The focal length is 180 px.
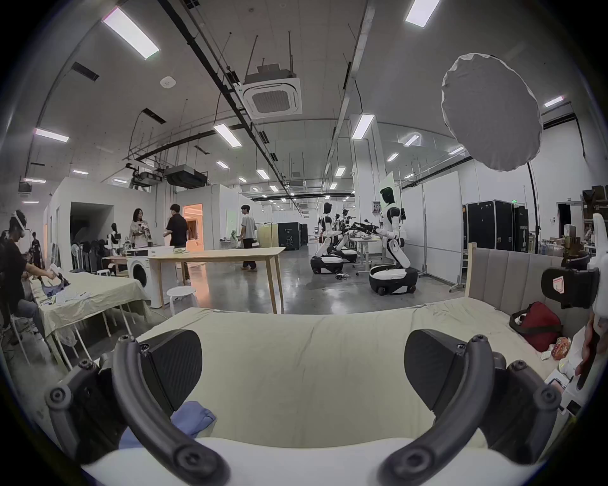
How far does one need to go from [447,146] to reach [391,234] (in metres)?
7.986

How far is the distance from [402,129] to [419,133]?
98.4 centimetres

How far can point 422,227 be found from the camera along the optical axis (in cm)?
303.7

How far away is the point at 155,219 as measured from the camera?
5.795m

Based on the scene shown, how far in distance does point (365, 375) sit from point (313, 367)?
0.624 feet

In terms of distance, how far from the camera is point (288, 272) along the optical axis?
423.3cm

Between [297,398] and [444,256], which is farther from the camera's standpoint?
[444,256]

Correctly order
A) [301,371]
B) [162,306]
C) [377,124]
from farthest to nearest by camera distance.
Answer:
[377,124] > [162,306] > [301,371]

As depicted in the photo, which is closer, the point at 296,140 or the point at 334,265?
the point at 334,265

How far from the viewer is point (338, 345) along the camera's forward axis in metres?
0.684

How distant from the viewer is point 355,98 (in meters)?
4.193

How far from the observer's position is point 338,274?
138.38 inches

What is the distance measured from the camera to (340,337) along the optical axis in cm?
75.1

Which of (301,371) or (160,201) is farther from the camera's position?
(160,201)

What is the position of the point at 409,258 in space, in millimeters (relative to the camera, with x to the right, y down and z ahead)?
(2338, 331, 3552)

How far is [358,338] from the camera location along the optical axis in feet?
2.366

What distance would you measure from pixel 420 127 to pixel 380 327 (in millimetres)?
8162

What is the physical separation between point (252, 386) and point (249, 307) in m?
1.989

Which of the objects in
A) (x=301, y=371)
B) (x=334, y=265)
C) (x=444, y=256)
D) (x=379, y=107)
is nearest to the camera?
(x=301, y=371)

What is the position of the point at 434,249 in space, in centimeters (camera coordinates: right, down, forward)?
(232.8, 10.3, 269.2)

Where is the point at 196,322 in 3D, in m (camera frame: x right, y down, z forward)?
(-0.628, 0.461, 0.867)

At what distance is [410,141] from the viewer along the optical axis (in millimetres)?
6261

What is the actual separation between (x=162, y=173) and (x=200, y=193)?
72.69 inches
